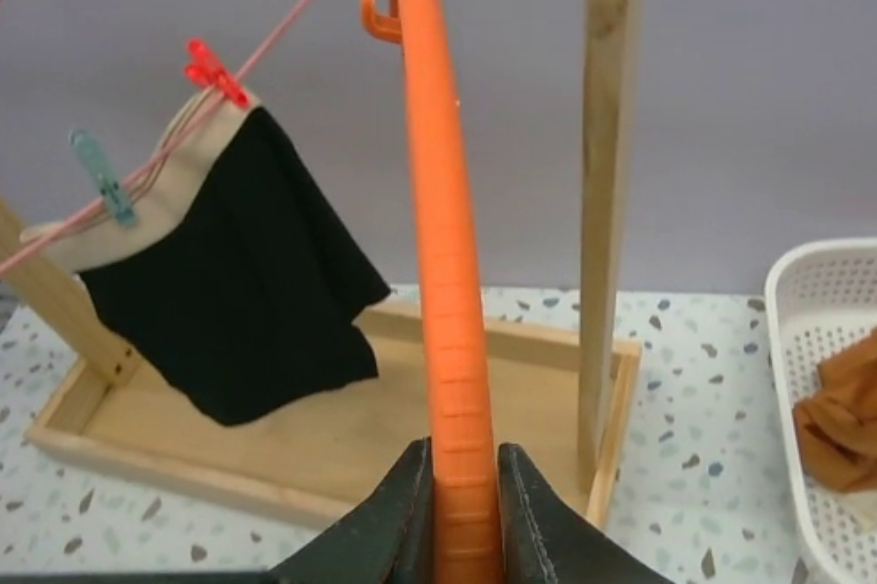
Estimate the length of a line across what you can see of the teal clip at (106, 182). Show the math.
Actual span ≈ 6.0 cm
Edge pixels: (76, 129), (131, 225)
Apparent span = √((131 − 76)² + (225 − 129)²) = 111 px
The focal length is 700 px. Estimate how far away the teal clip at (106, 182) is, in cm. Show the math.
Depth = focal length × actual span / apparent span = 700 × 6.0 / 111 = 37.8 cm
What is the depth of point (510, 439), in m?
0.68
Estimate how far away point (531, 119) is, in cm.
60.2
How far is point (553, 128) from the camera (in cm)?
60.8
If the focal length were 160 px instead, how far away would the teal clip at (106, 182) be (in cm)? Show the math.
Depth = focal length × actual span / apparent span = 160 × 6.0 / 111 = 8.6 cm
